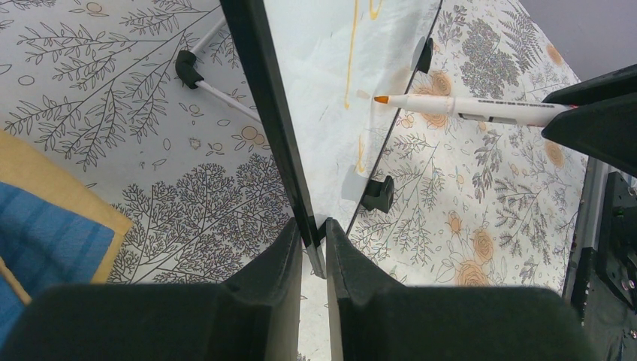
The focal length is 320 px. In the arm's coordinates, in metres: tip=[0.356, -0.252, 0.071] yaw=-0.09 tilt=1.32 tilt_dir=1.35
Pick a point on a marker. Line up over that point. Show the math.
Marker: pixel (509, 112)
Spot straight below the gripper: (315, 224)
Gap right in the picture: about 0.062 m
Gap up in the picture: about 0.042 m
Picture right, in the arm's axes = (cos(yaw), sin(yaw)) = (cos(-0.09), sin(-0.09)) = (0.996, -0.090)
Picture up, in the arm's axes = (-sin(yaw), cos(yaw)) = (0.090, 0.996)
Move = gap right * picture right + gap up * picture up = 0.062 * (0.996, -0.090) + 0.042 * (0.090, 0.996) = (0.066, 0.036) m
New position = tip + move = (0.356, -0.252) + (0.066, 0.036) = (0.422, -0.216) m
Length of the move = sqrt(0.066^2 + 0.036^2) = 0.075 m
Lined up before the move (within 0.02 m)? 0.075 >= 0.02, so no
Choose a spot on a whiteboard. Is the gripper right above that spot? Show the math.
Whiteboard: pixel (345, 41)
Spot straight below the gripper: (315, 224)
Gap right in the picture: about -0.026 m (measured parallel to the ground, though from here the point appears right of the landing spot)
Gap up in the picture: about 0.033 m
Picture right, in the arm's axes = (cos(yaw), sin(yaw)) = (cos(-0.09), sin(-0.09)) = (0.996, -0.090)
Picture up, in the arm's axes = (-sin(yaw), cos(yaw)) = (0.090, 0.996)
Move = gap right * picture right + gap up * picture up = -0.026 * (0.996, -0.090) + 0.033 * (0.090, 0.996) = (-0.023, 0.035) m
New position = tip + move = (0.356, -0.252) + (-0.023, 0.035) = (0.333, -0.217) m
Length of the move = sqrt((-0.023)^2 + 0.035^2) = 0.042 m
Lined up (within 0.02 m)? 0.042 >= 0.02, so no
